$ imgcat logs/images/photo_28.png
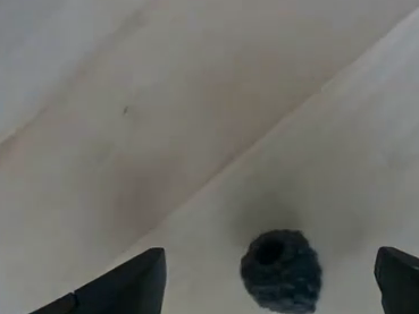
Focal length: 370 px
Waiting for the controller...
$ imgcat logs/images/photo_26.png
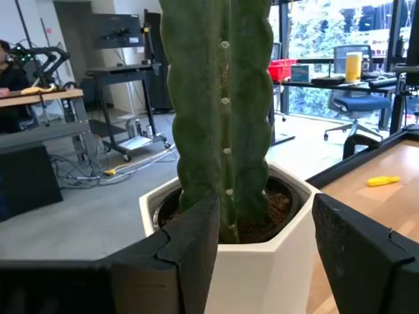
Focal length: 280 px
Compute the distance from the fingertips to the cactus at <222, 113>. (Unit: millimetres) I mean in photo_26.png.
83 mm
